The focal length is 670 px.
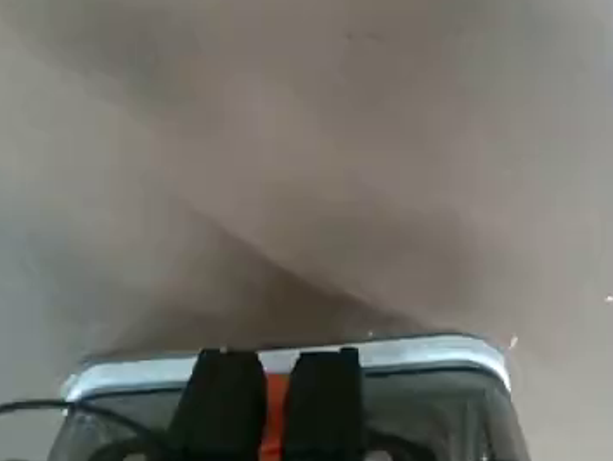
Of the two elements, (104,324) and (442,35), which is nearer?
(442,35)

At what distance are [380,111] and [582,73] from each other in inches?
1.76

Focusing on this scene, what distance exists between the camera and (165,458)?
0.107m

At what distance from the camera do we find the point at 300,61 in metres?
0.141

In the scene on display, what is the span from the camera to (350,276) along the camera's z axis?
7.01 inches

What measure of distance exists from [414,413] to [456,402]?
0.037ft

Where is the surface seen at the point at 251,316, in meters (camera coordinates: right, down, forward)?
(-0.015, 0.023, 0.188)

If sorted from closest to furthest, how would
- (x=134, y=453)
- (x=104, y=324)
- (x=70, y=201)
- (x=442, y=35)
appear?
(x=134, y=453), (x=442, y=35), (x=70, y=201), (x=104, y=324)

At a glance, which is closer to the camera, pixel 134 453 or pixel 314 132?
pixel 134 453

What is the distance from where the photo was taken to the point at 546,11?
0.437ft

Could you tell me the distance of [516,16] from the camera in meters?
0.134

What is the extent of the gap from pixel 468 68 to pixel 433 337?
0.267ft

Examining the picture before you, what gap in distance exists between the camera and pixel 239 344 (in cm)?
19.5

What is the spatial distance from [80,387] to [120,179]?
6.9 cm

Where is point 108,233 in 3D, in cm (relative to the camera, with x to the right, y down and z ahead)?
(-5.0, 0.0, 17.1)

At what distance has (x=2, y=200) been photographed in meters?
0.166

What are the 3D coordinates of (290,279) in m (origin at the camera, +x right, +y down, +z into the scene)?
(-0.004, 0.013, 0.179)

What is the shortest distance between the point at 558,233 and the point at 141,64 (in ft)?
0.356

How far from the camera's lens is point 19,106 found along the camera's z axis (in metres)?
0.150

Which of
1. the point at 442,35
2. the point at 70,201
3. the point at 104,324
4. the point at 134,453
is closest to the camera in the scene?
the point at 134,453

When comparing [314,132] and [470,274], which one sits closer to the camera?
[314,132]

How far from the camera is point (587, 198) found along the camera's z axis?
0.529ft

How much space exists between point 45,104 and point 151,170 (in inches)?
1.09
